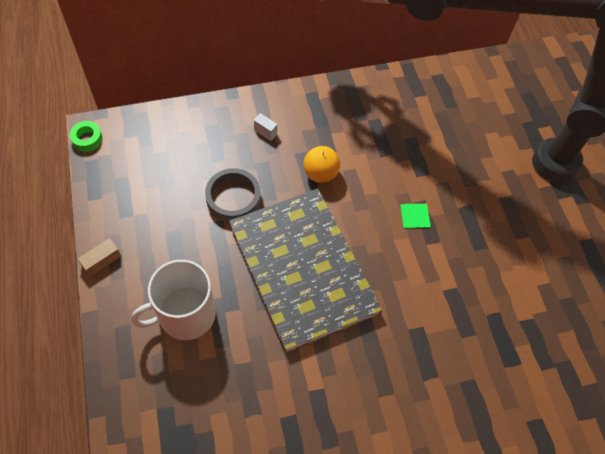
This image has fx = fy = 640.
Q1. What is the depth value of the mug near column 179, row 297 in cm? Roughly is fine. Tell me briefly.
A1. 101 centimeters from the camera.

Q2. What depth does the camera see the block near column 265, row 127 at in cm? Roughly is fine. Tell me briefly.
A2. 114 centimeters from the camera.

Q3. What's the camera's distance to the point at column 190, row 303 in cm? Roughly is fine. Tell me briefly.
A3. Close to 100 centimeters.

